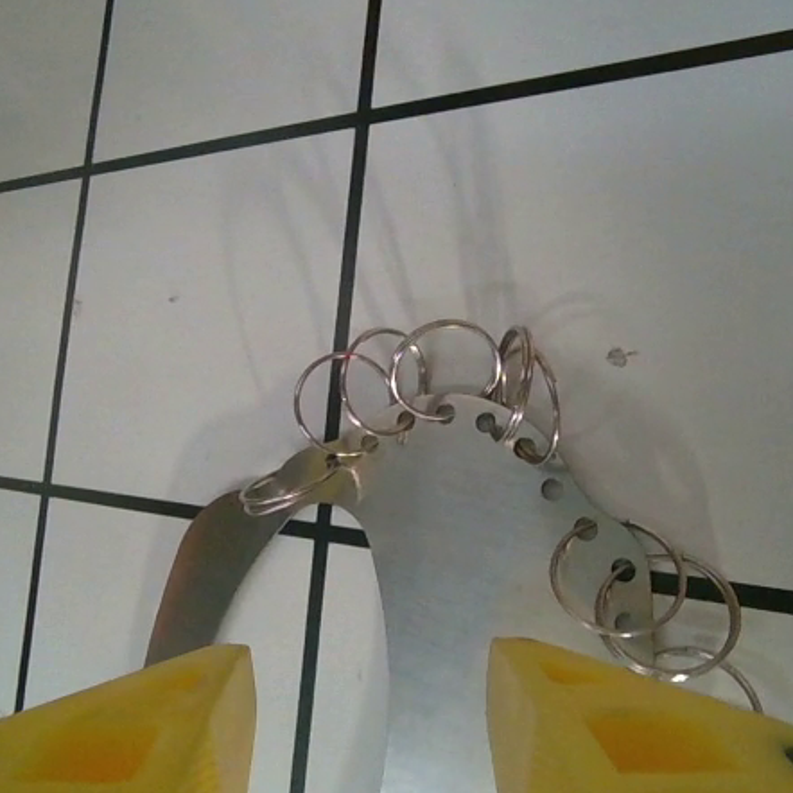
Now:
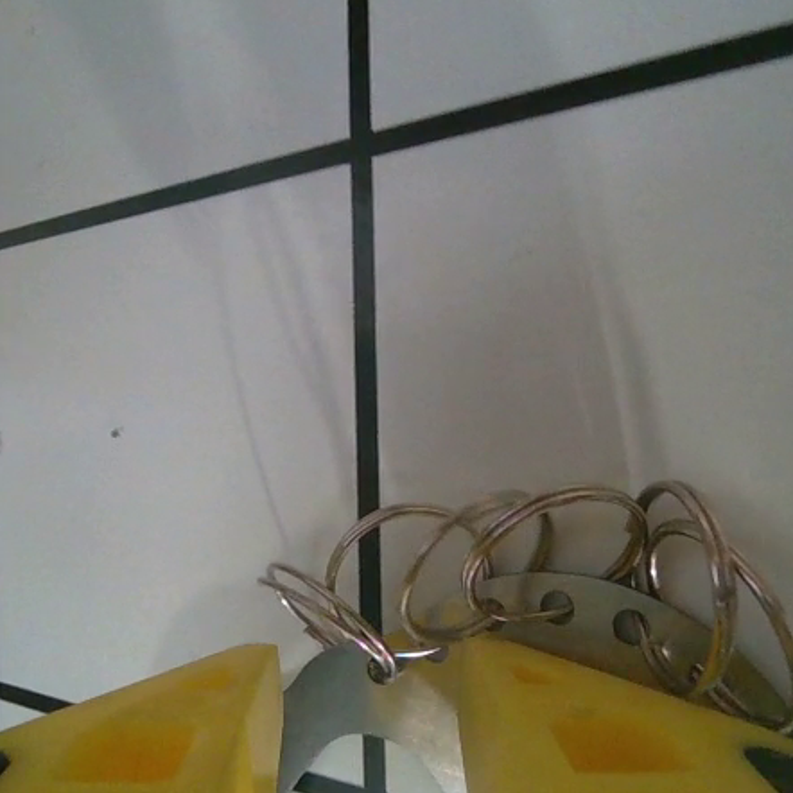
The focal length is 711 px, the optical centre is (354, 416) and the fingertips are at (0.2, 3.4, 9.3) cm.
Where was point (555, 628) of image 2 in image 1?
[442, 425]
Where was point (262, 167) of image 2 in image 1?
[296, 127]
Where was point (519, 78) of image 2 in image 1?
[459, 83]
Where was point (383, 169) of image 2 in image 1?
[375, 133]
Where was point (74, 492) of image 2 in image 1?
[132, 344]
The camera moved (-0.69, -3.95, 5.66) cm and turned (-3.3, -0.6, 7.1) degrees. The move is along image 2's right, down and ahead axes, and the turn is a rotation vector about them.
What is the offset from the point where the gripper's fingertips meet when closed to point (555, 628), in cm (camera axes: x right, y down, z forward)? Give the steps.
In image 1: (442, 425)
Lens distortion: small
Without the rotation = (442, 425) rotated by (3.3, 0.6, -7.1) degrees = (448, 373)
Shift in y = 373 - 628 = -255 px
Pixels from centre = 373 - 416 = -43 px
Depth = (focal length × move down - pixels from centre × move ahead) / shift = (711 × (-3.95) - (-43) × 5.66) / (-255) = (-2808.45 - (-243.38)) / (-255) = -2565.07 / (-255) = 10.1 cm
Right of the camera = (x - centre x) × depth / focal length = (555 - 354) × 10.1 / 711 = 2.9 cm
Down from the camera = (y - centre y) × depth / focal length = (628 - 416) × 10.1 / 711 = 3.0 cm
From the fingertips = (right, down, depth) - fingertips = (2.9, 3.0, 10.1) - (0.2, 3.4, 9.3) = (2.7, -0.4, 0.8) cm
Is that point where the fingertips would close? maybe
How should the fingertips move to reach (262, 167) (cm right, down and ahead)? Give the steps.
In image 1: (296, 127)
Lens distortion: small
Without the rotation = (296, 127) rotated by (3.3, 0.6, -7.1) degrees = (263, 88)
Shift in y = 88 - 167 = -79 px
Pixels from centre = 88 - 416 = -328 px
Depth = (focal length × move down - pixels from centre × move ahead) / shift = (711 × (-3.95) - (-328) × 5.66) / (-79) = (-2808.45 - (-1856.48)) / (-79) = -951.97 / (-79) = 12.1 cm
Right of the camera = (x - centre x) × depth / focal length = (262 - 354) × 12.1 / 711 = -1.6 cm
Down from the camera = (y - centre y) × depth / focal length = (167 - 416) × 12.1 / 711 = -4.2 cm
From the fingertips = (right, down, depth) - fingertips = (-1.6, -4.2, 12.1) - (0.2, 3.4, 9.3) = (-1.8, -7.6, 2.8) cm
Is that point where the fingertips would close? no
